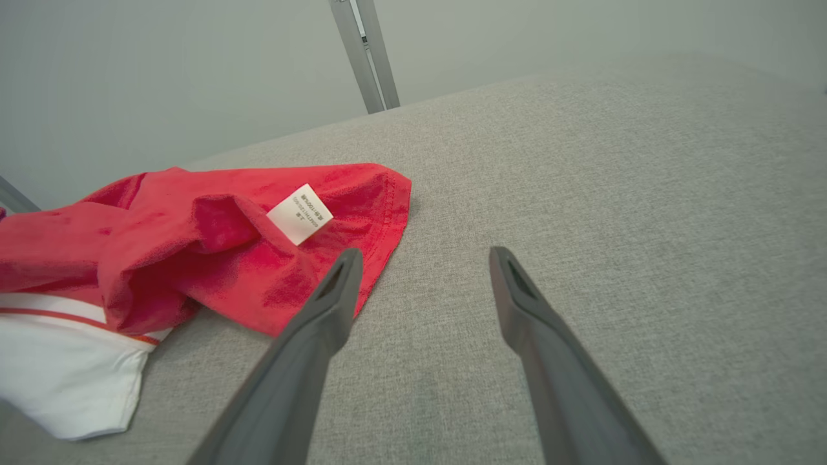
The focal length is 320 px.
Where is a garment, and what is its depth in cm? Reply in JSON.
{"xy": [168, 243], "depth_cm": 16.0}
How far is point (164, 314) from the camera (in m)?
0.180
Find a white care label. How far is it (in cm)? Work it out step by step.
Location: (300, 215)
Opposite edges: (281, 230), (320, 199)
Apparent size = √((320 − 281)² + (230 − 199)²) = 50 px
True size ≈ 2.9 cm
Depth = focal length × true size / apparent size = 320 × 2.9 / 50 = 18.6 cm
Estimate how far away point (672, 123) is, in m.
0.242
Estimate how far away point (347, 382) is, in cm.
15.6
